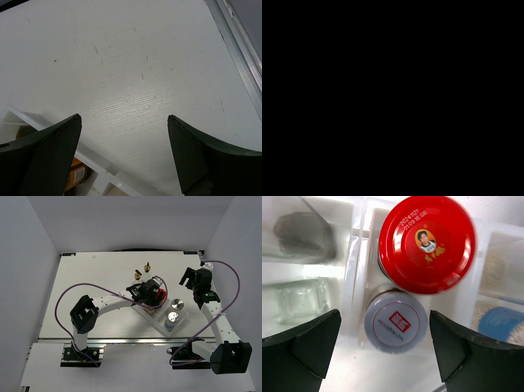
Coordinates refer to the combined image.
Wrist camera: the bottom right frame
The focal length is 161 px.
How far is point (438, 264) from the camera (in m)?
0.10
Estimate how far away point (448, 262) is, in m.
0.10
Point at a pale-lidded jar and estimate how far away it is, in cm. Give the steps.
Location: (394, 323)
Endpoints: (372, 298), (416, 344)
Size in the image = √((416 - 372)² + (344 - 298)²) = 64 px
Actual size ≈ 6.1 cm
Distance = focal length × actual size / size in the image = 161 × 6.1 / 64 = 15.3 cm
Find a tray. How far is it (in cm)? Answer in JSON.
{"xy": [354, 257], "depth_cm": 15.9}
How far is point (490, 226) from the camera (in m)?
0.16
